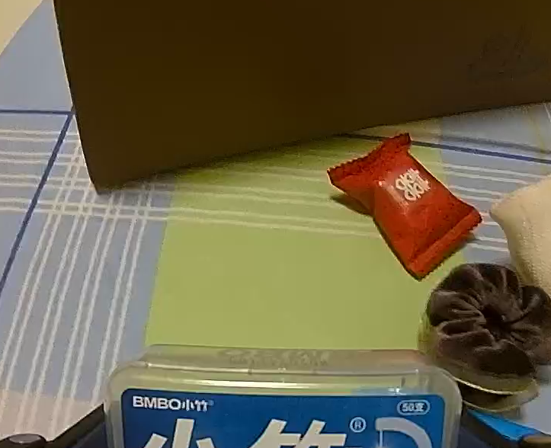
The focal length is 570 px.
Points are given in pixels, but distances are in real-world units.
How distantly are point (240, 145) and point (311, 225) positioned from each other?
0.057 metres

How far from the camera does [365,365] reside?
12.4 centimetres

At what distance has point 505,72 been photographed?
0.323 meters

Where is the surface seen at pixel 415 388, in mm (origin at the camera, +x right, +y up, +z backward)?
(30, -35, -115)

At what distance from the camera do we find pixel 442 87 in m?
0.315

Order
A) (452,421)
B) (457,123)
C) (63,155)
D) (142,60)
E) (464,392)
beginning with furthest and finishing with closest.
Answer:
1. (457,123)
2. (63,155)
3. (142,60)
4. (464,392)
5. (452,421)

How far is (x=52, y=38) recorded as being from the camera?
14.50 inches

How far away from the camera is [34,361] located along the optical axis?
0.715 ft

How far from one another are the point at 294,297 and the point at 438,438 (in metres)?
0.141

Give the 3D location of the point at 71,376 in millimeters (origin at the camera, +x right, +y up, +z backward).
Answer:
(-84, -61, -216)

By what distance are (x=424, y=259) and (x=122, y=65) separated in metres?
0.162

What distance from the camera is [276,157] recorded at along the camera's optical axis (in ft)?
1.006

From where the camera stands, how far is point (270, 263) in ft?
0.859

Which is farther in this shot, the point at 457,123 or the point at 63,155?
the point at 457,123

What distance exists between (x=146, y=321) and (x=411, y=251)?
125mm

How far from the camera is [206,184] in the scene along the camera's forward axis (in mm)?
291

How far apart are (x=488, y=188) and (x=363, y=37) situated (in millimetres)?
114

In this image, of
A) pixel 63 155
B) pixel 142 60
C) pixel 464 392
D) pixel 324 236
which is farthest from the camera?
pixel 63 155

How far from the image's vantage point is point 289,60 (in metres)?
0.261

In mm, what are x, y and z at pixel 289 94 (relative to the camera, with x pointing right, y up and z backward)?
(7, 65, -280)

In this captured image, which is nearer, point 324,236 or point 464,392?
point 464,392

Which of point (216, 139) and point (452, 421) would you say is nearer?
point (452, 421)

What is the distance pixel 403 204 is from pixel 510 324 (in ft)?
0.264
